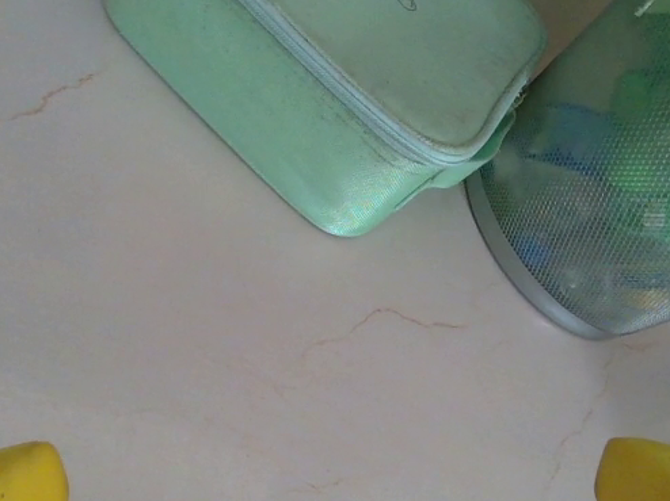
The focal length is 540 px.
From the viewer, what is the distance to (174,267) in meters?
0.263

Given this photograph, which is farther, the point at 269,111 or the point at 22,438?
the point at 269,111

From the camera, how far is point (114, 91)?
0.962ft

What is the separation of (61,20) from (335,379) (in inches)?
9.86

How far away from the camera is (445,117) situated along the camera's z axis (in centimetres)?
28.8

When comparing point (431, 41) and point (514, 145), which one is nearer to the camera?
point (431, 41)

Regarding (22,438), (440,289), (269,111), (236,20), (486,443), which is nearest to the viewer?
(22,438)

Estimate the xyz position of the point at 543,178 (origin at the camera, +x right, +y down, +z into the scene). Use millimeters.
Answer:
(137, -47, 355)

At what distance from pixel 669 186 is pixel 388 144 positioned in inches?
6.27

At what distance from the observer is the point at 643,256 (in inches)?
12.61

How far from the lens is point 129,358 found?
0.231 meters

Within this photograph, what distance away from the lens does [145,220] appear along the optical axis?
0.877ft

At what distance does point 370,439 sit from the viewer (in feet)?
0.904

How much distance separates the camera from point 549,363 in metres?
0.383

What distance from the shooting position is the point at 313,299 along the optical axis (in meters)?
0.299

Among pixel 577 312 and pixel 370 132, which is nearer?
pixel 370 132

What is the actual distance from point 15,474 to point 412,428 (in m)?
0.242

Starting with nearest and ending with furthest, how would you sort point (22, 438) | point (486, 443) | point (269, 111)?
point (22, 438) < point (269, 111) < point (486, 443)

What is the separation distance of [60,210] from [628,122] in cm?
30.8

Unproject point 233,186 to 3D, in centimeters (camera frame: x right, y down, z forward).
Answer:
(-5.8, -3.7, 30.7)

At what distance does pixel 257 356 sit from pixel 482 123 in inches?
7.07

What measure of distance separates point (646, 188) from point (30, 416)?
0.326 metres

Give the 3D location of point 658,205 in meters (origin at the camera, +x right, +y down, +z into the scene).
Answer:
(0.181, -0.025, 0.302)
